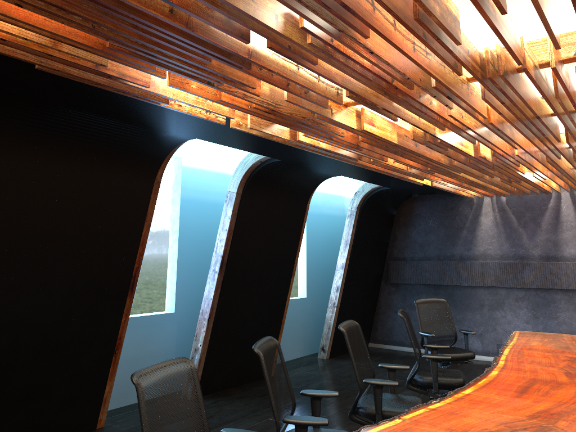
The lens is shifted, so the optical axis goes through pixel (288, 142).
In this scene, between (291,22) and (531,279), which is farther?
(531,279)

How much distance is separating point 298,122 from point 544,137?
7.74ft

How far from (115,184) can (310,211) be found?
18.1ft

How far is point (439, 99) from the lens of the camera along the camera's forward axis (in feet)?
11.5

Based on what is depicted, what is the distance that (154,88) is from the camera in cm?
338

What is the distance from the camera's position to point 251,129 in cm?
449

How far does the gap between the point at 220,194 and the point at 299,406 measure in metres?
3.32

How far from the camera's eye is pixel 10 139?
13.8 feet

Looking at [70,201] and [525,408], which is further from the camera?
[70,201]

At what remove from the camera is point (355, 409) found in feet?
14.2

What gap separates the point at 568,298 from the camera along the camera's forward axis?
8333mm

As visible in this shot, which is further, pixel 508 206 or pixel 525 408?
pixel 508 206

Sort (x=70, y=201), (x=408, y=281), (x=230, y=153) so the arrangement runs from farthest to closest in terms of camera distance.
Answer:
(x=408, y=281)
(x=230, y=153)
(x=70, y=201)

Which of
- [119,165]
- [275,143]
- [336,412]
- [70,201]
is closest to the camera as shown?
[70,201]

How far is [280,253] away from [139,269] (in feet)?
8.21

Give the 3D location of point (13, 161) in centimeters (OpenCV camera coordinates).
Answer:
(-239, 17, 429)

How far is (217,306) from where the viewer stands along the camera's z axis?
6.55 m

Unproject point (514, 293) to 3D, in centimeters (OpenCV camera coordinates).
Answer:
(406, 271, 883)

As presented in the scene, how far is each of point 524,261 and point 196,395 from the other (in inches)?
300

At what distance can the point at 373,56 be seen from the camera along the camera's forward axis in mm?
2851

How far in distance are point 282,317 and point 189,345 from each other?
1485 mm

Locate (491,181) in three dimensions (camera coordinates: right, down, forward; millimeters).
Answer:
(3011, 583, 7304)

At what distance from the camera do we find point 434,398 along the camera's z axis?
5392 mm
